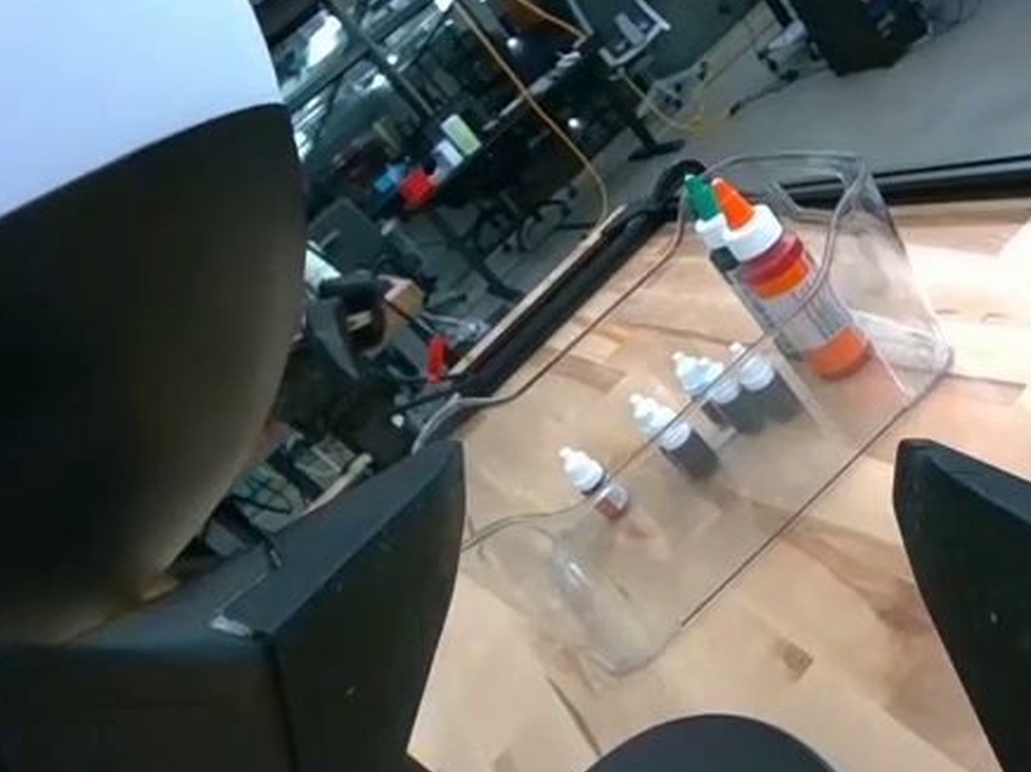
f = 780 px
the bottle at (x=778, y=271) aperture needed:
3.3cm
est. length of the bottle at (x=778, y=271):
11.4cm
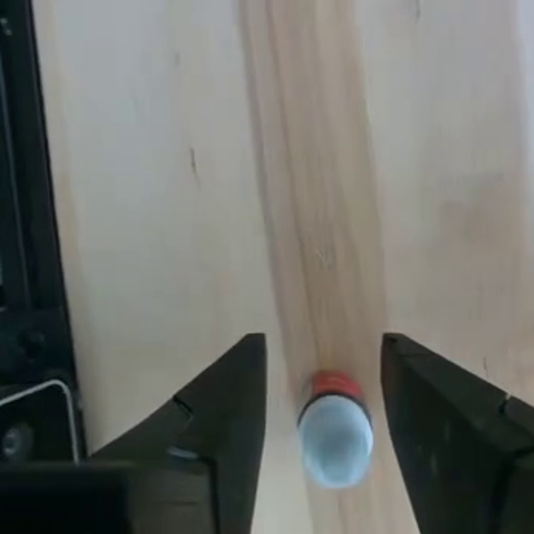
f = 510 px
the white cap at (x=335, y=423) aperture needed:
1.7cm
